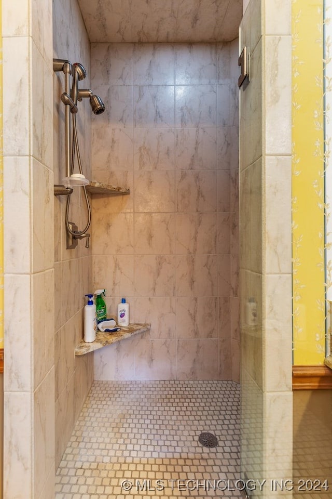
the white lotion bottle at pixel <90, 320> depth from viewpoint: 1.6 meters.
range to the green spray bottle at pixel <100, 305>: 1.8 meters.
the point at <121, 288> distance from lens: 1.9 meters.
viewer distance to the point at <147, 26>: 1.7 meters.
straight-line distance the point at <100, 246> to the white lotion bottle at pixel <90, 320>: 0.5 meters.
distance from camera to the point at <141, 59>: 1.9 meters.
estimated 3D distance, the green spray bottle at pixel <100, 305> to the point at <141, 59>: 1.5 meters.
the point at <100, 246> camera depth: 1.9 meters.
